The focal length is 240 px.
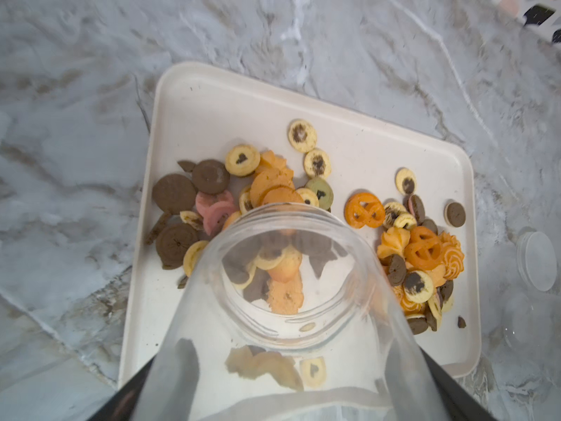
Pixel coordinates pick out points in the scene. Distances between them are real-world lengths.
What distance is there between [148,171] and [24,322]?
119mm

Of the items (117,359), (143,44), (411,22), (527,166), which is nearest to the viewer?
(117,359)

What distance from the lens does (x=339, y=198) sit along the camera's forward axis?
24.8cm

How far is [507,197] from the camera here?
0.353m

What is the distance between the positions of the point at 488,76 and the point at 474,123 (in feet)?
0.317

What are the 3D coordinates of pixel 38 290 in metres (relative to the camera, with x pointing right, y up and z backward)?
(-0.161, -0.050, -0.165)

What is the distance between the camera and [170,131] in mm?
202

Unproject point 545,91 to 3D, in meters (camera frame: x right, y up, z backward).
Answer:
(0.510, 0.214, -0.433)

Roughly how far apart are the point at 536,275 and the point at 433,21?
391mm

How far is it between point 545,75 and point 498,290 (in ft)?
1.401

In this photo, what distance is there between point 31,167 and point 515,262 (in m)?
0.569

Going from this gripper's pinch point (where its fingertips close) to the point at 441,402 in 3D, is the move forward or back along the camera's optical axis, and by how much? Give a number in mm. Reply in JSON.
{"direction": "back", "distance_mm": 30}

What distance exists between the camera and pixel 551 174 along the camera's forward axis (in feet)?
1.332

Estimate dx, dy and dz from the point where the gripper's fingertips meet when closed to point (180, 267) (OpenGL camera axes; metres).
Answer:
(-0.085, 0.011, -0.098)

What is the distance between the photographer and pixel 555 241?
38.5 centimetres

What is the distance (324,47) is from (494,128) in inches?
12.30

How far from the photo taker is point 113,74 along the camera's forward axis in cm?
19.7

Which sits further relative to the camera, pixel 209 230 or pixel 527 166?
pixel 527 166

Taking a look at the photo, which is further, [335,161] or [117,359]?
[335,161]

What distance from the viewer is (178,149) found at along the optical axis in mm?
203

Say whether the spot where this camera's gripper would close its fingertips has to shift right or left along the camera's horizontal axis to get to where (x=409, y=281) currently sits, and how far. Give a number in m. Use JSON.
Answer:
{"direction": "right", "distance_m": 0.128}

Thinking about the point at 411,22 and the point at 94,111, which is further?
the point at 411,22

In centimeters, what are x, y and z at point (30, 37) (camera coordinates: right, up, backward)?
(-17.7, 11.6, -18.4)

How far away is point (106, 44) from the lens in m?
0.199

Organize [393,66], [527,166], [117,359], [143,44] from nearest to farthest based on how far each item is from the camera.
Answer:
1. [117,359]
2. [143,44]
3. [393,66]
4. [527,166]

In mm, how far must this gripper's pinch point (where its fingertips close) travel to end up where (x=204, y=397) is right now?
35

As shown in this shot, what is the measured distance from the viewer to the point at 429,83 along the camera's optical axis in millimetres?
323
